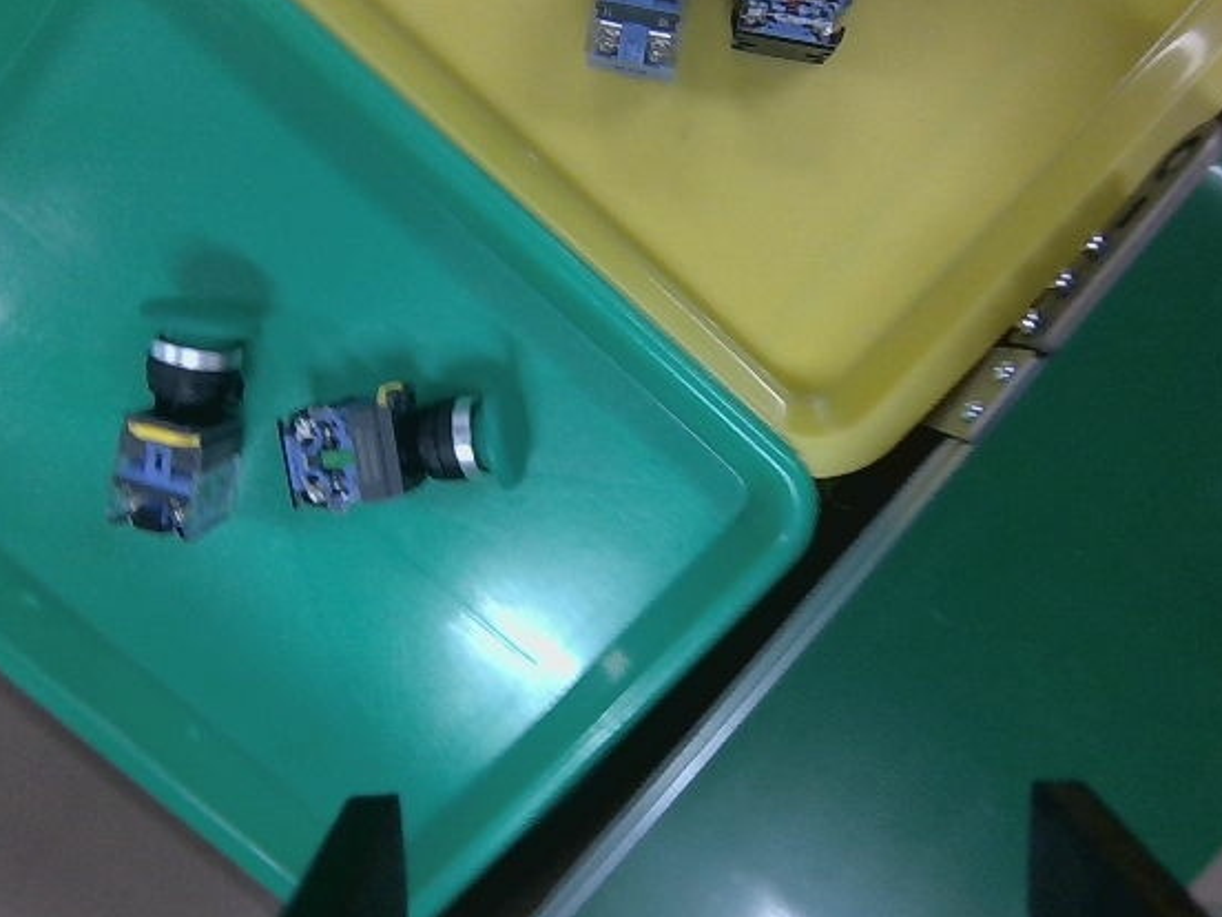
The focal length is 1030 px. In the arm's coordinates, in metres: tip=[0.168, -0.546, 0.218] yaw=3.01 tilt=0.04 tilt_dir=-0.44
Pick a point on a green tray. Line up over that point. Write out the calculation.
Green tray: pixel (153, 147)
Going straight down, the gripper lands at: (687, 539)
Error right in the image ~ -0.182 m
Error up in the image ~ 0.142 m
Image right, in the arm's axes = (cos(yaw), sin(yaw)) = (cos(3.01), sin(3.01)) = (-0.991, 0.131)
Image up, in the arm's axes = (-sin(yaw), cos(yaw)) = (-0.131, -0.991)
Move = error right * image right + error up * image up = -0.182 * (-0.991, 0.131) + 0.142 * (-0.131, -0.991) = (0.162, -0.165) m
New position = tip + move = (0.168, -0.546) + (0.162, -0.165) = (0.330, -0.711) m
Length of the move = sqrt(0.162**2 + (-0.165)**2) = 0.231 m
Lined up before the move (within 0.02 m)? 0.231 >= 0.02, so no
